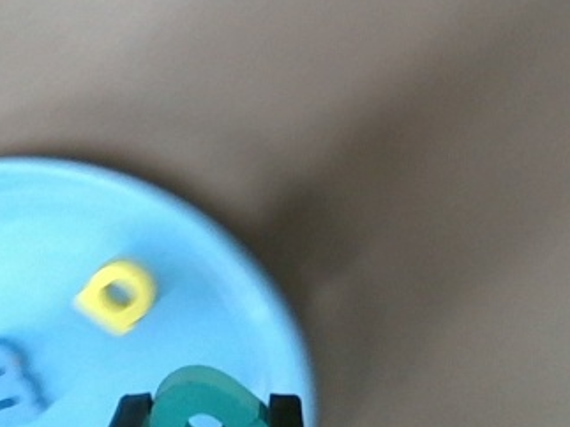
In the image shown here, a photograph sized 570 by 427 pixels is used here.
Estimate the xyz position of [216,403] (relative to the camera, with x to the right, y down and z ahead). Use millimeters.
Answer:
(-15, 41, 152)

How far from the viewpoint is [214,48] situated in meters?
0.23

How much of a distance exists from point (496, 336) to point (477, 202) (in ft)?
0.19

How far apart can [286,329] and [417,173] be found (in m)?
0.07

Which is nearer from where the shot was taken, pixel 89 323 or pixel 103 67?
pixel 103 67

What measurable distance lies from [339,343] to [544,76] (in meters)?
0.12

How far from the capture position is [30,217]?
0.800ft

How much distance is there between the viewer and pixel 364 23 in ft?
0.76

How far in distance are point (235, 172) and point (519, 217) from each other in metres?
0.11

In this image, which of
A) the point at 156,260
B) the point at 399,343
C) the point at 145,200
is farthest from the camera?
the point at 399,343

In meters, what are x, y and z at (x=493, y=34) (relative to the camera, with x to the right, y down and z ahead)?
(0.071, -0.062, 0.236)

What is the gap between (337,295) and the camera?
0.27m

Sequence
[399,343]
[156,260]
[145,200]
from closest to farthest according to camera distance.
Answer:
[145,200] → [156,260] → [399,343]

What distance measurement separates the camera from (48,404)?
274 millimetres

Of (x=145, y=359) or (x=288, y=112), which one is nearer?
(x=288, y=112)

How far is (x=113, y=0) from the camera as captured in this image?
0.23 metres

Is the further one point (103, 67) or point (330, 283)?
point (330, 283)

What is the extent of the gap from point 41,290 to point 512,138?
0.18 m

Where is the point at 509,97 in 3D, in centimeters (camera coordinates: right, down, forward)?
(7.9, -4.1, 24.3)

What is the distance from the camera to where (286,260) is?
261 mm

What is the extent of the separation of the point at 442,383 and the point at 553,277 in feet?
0.20

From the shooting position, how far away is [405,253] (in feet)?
0.86

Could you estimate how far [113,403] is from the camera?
27.4 cm
